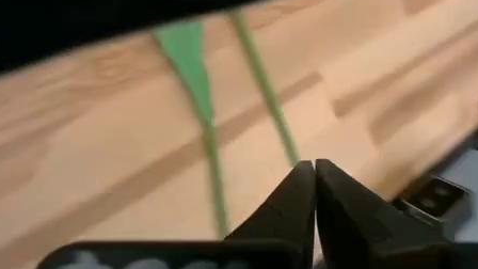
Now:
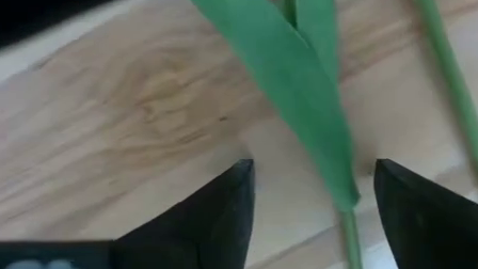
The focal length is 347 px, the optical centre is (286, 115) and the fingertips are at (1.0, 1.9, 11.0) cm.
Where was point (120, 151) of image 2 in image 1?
[80, 87]
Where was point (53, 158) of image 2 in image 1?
[37, 90]
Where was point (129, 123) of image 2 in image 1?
[87, 71]
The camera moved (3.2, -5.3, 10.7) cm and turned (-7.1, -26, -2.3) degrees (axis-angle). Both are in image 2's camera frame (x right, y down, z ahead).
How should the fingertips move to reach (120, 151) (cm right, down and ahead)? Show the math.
In image 1: (80, 87)
Lens distortion: small
Corrected for the turn = (80, 87) rotated by (7.1, 26, 2.3) degrees = (258, 45)
Shift in x = 258 - 120 = 138 px
Pixels from centre = 258 - 286 = -28 px
Depth = (focal length × move right - pixels from centre × move ahead) / shift = (347 × 3.2 - (-28) × 10.7) / 138 = (1110.4 - (-299.6)) / 138 = 1410 / 138 = 10.2 cm
Right of the camera = (x - centre x) × depth / focal length = (120 - 286) × 10.2 / 347 = -4.9 cm
Down from the camera = (y - centre y) × depth / focal length = (151 - 115) × 10.2 / 347 = 1.1 cm
Offset = (right, down, depth) - fingertips = (-4.9, 1.1, 10.2) - (1.0, 1.9, 11.0) = (-5.9, -0.8, -0.8) cm
If I closed now, would that point be between the fingertips? no
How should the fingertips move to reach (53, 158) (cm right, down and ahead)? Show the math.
In image 1: (37, 90)
Lens distortion: small
Corrected for the turn = (37, 90) rotated by (7.1, 26, 2.3) degrees = (227, 48)
Shift in x = 227 - 53 = 174 px
Pixels from centre = 227 - 286 = -59 px
Depth = (focal length × move right - pixels from centre × move ahead) / shift = (347 × 3.2 - (-59) × 10.7) / 174 = (1110.4 - (-631.3)) / 174 = 1741.7 / 174 = 10.0 cm
Right of the camera = (x - centre x) × depth / focal length = (53 - 286) × 10.0 / 347 = -6.7 cm
Down from the camera = (y - centre y) × depth / focal length = (158 - 115) × 10.0 / 347 = 1.2 cm
Offset = (right, down, depth) - fingertips = (-6.7, 1.2, 10.0) - (1.0, 1.9, 11.0) = (-7.7, -0.7, -1.0) cm
If I closed now, would that point be between the fingertips? no
